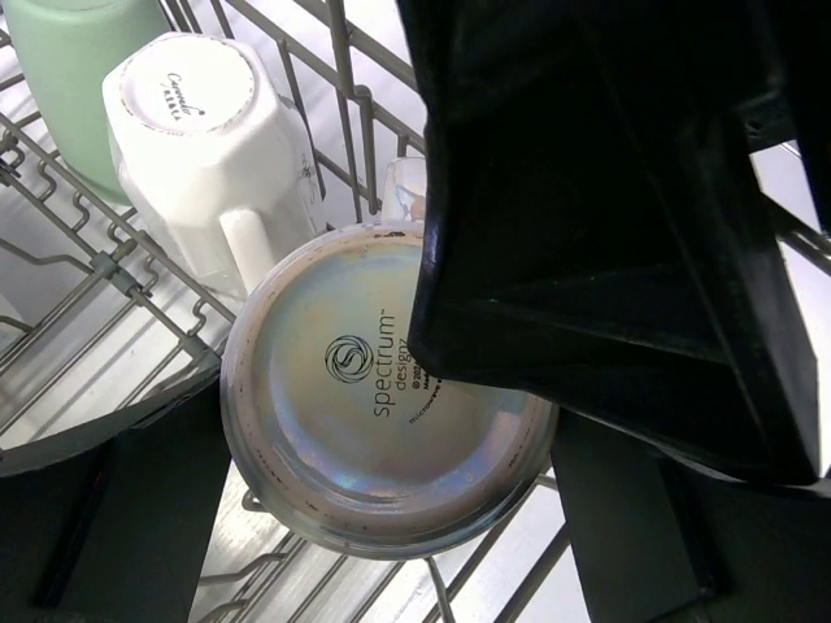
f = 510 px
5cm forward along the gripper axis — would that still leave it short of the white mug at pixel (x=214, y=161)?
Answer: Yes
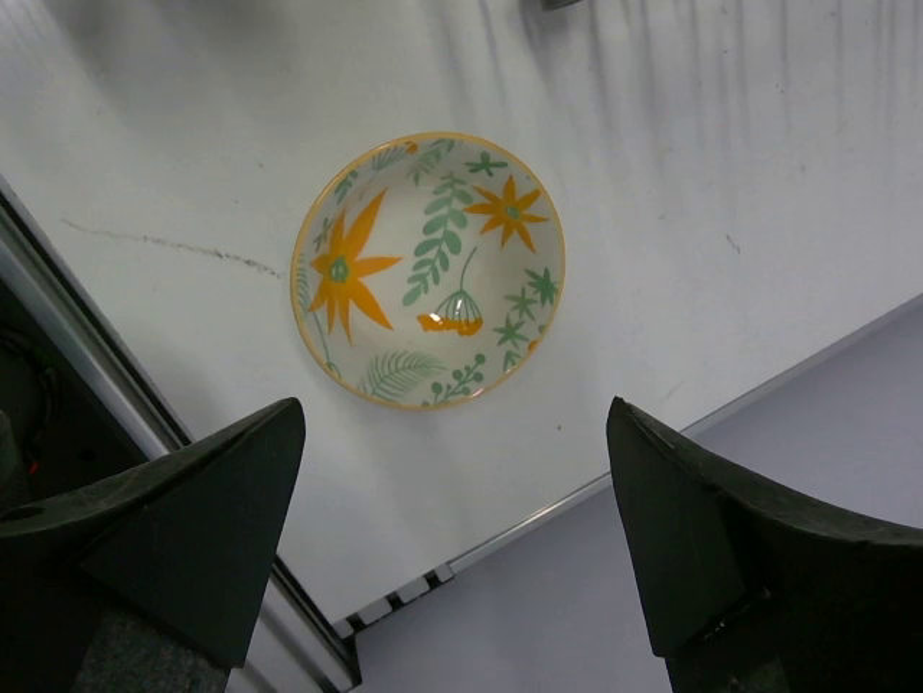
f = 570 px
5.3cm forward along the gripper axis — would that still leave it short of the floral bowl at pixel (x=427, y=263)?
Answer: Yes
